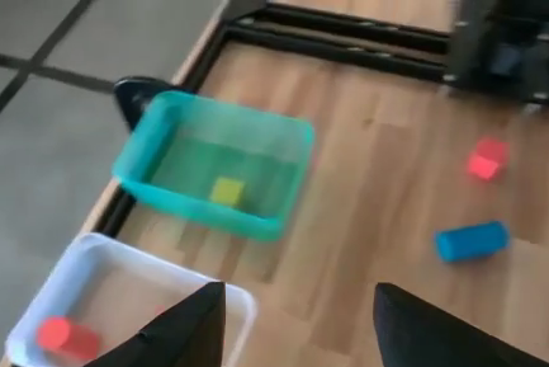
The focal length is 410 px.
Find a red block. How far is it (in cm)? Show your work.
Location: (67, 337)
Endpoints: (60, 357), (74, 324)
Size in pixels = sqrt((74 - 60)^2 + (357 - 324)^2) = 36 px
True size ≈ 3.2 cm
Depth = focal length * true size / size in pixels = 410 * 3.2 / 36 = 36.4 cm
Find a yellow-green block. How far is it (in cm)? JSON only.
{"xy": [228, 191], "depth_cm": 43.5}
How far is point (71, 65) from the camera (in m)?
1.821
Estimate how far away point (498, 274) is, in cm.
41.0
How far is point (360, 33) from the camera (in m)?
0.565
